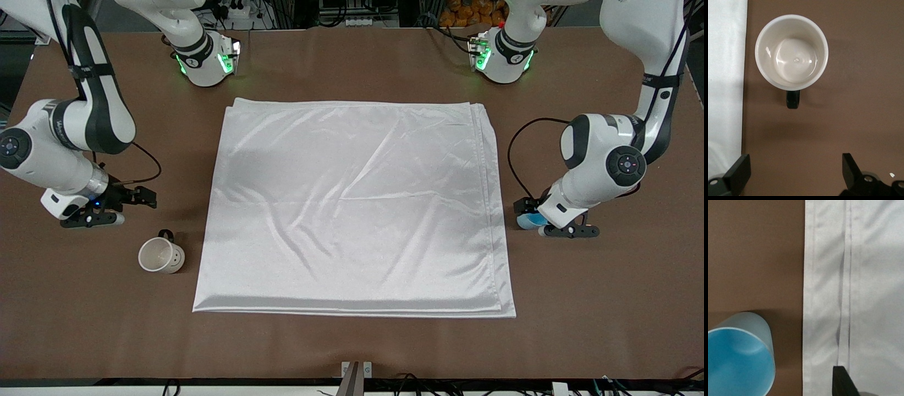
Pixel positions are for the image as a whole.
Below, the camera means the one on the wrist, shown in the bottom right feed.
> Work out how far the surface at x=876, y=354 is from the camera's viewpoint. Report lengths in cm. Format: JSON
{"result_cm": 28.1}
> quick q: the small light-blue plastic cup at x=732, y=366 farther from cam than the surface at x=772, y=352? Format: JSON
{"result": true}
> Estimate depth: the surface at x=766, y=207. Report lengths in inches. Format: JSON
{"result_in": 9.2}
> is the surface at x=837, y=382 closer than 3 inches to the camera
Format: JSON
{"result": false}
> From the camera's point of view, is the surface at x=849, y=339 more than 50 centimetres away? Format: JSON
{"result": false}
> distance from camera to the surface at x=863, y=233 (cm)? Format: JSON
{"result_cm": 24.8}
